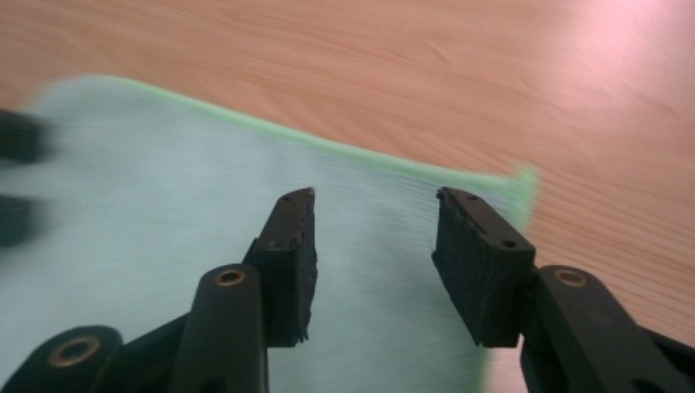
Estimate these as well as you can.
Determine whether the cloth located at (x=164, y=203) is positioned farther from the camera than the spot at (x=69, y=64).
Nope.

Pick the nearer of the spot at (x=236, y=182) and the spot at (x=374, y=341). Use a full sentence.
Of the spot at (x=236, y=182) and the spot at (x=374, y=341), nearest the camera position is the spot at (x=374, y=341).

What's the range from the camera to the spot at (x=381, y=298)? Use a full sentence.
The range from the camera to the spot at (x=381, y=298) is 4.9 in.

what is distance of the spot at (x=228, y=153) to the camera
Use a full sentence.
The distance between the camera and the spot at (x=228, y=153) comes out to 6.6 in.

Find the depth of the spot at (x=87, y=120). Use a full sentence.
The distance between the camera and the spot at (x=87, y=120) comes out to 7.6 in.

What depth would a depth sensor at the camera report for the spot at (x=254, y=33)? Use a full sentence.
The camera sees the spot at (x=254, y=33) at a depth of 8.5 in.

